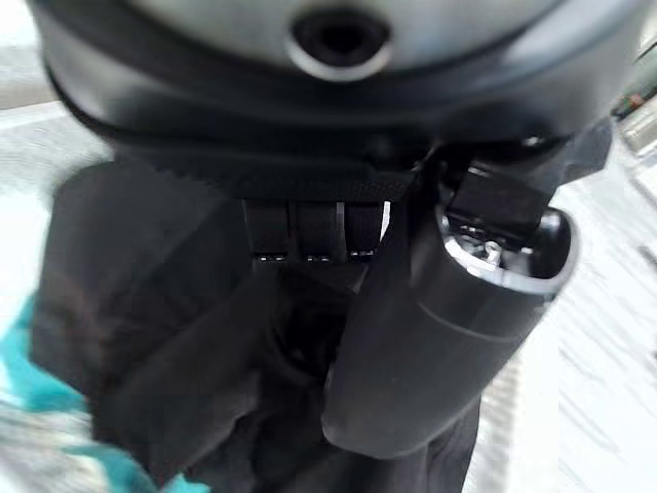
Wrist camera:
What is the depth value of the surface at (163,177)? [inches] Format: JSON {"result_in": 8}
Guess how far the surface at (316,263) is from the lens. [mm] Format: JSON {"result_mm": 117}
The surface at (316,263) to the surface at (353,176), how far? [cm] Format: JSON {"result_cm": 6}
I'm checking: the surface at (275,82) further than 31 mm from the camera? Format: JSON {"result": true}
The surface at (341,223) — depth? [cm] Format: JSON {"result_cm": 11}
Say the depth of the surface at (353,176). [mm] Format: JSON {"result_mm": 65}
